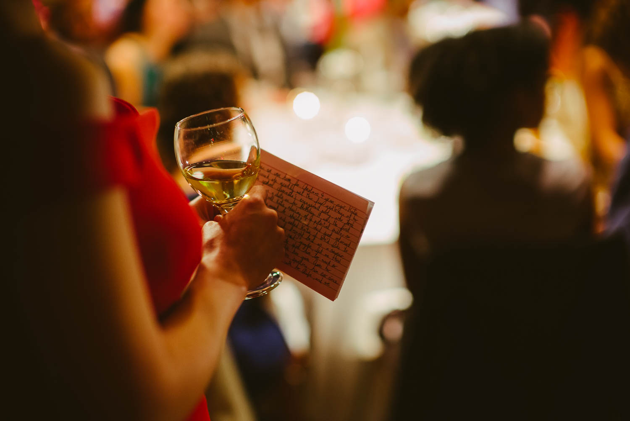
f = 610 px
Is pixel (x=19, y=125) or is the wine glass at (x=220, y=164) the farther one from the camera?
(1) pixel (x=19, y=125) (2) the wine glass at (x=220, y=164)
(2)

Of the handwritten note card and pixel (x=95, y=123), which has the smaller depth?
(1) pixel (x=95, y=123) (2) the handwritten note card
(1)

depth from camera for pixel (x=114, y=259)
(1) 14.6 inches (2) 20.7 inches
(1)

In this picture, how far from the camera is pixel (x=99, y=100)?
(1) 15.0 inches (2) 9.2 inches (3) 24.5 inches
(1)

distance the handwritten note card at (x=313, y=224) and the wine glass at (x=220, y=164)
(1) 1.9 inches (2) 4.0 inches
(2)

